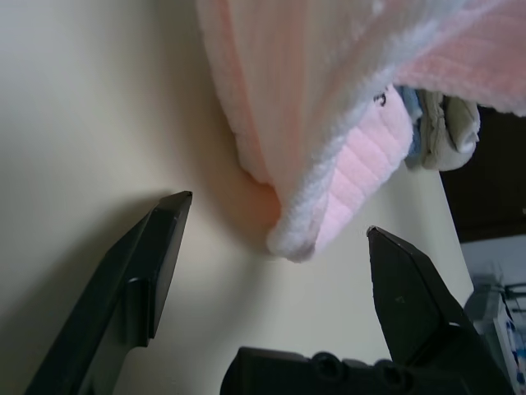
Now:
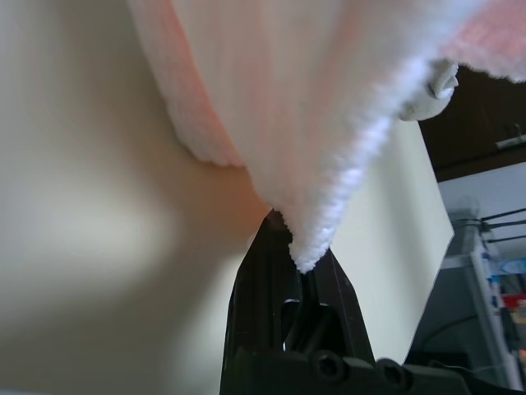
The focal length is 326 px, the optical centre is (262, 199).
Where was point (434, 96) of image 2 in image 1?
[455, 149]
